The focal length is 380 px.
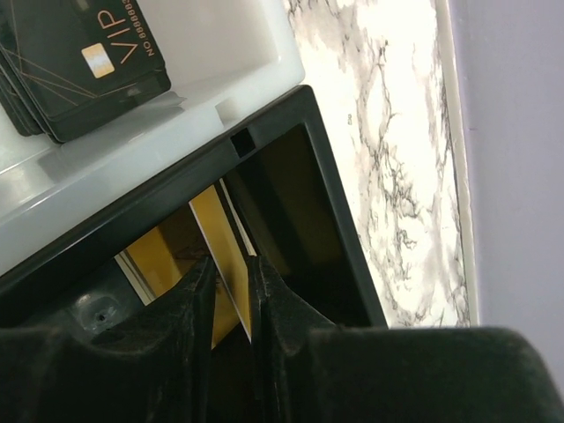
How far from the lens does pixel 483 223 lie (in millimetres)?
436

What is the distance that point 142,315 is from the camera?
3.28 inches

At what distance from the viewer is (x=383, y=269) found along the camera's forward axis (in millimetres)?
320

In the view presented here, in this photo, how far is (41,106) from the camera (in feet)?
0.424

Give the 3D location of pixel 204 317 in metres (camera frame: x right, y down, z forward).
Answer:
(-0.021, 0.029, 0.101)

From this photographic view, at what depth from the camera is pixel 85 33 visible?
0.135 m

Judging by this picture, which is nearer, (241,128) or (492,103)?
(241,128)

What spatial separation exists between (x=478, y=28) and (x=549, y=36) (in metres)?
0.055

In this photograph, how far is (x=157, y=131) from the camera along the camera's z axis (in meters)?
0.094

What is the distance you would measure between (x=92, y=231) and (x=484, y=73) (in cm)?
38.9

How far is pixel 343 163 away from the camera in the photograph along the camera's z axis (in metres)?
0.269

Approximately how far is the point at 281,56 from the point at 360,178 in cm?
17.8

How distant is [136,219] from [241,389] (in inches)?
4.42

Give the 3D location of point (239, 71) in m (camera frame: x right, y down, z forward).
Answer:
(-0.014, -0.045, 0.123)

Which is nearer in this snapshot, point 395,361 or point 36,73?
point 395,361

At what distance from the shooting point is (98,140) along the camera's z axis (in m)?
0.115

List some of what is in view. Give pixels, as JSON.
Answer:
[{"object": "thin gold card", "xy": [213, 220]}]

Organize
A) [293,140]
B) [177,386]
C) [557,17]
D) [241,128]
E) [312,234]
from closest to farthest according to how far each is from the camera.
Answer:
1. [177,386]
2. [241,128]
3. [293,140]
4. [312,234]
5. [557,17]
